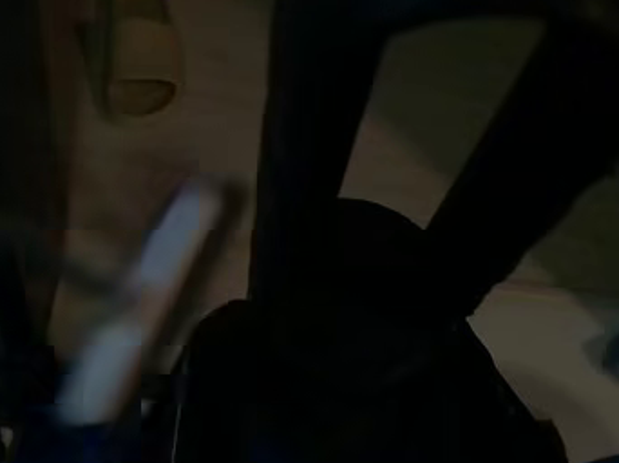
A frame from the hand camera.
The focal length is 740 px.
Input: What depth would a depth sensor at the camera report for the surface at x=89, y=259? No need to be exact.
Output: 0.76 meters
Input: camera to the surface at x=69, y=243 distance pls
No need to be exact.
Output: 0.77 meters
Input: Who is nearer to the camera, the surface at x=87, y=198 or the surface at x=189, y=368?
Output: the surface at x=189, y=368
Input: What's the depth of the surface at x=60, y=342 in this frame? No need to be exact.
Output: 0.71 meters
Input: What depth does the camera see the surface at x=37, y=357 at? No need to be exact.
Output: 0.69 meters
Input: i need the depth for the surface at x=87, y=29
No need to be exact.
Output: 0.90 meters
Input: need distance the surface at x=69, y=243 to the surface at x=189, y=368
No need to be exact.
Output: 0.73 meters
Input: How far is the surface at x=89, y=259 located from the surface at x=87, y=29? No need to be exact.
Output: 0.32 meters
